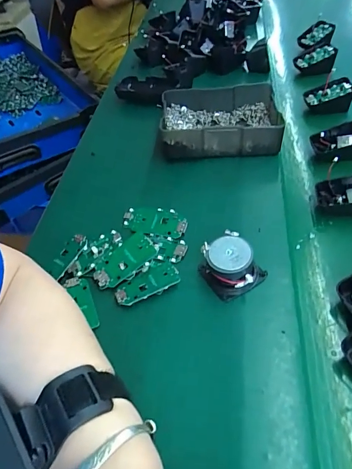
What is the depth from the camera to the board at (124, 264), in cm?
37.6
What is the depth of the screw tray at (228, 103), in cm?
52.0
